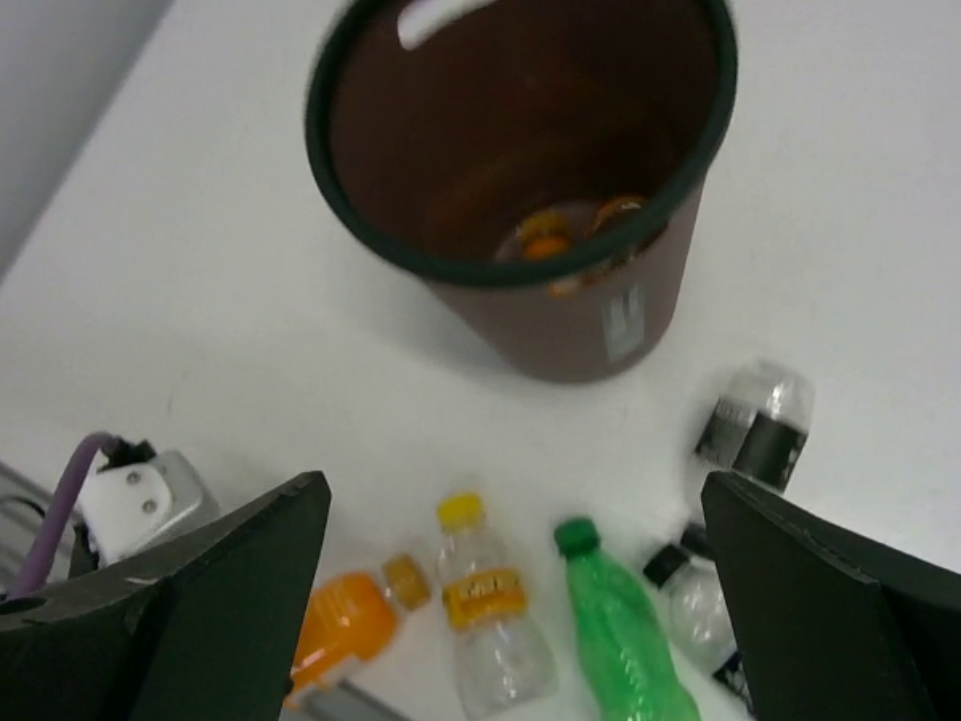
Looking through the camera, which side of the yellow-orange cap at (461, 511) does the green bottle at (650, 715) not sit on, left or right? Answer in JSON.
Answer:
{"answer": "left"}
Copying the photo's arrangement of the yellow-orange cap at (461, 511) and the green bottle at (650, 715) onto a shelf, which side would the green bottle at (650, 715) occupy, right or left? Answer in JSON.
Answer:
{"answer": "right"}
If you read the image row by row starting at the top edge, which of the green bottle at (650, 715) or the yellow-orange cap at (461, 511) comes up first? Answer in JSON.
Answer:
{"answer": "the yellow-orange cap"}
